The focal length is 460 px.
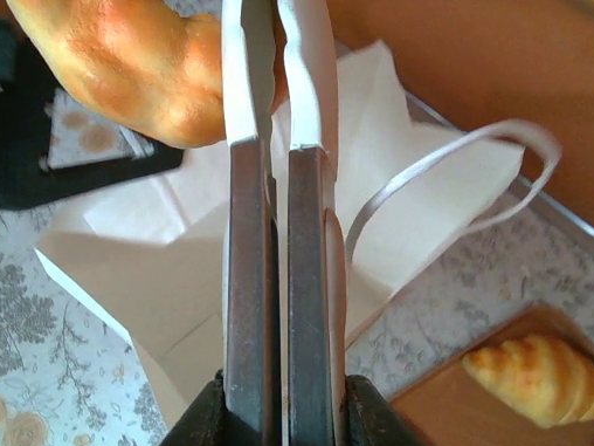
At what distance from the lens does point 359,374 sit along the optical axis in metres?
0.428

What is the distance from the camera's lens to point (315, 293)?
0.084 metres

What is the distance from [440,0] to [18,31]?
18.83 inches

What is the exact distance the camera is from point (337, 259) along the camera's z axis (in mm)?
89

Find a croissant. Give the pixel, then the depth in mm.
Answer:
(122,45), 122 mm

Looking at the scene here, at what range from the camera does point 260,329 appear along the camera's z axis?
0.083 m

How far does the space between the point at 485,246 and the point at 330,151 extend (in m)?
0.450

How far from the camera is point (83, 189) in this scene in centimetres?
19.1

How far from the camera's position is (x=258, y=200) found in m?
0.093

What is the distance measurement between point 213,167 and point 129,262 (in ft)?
0.206

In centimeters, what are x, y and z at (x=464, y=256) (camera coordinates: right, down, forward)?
(18.0, 3.7, 49.6)

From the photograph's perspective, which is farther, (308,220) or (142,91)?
(142,91)

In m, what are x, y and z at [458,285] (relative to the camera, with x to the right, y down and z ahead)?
(0.169, 0.065, 0.479)

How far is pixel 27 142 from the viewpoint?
0.172 meters

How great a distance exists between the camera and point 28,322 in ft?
1.391

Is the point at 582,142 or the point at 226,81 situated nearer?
the point at 226,81
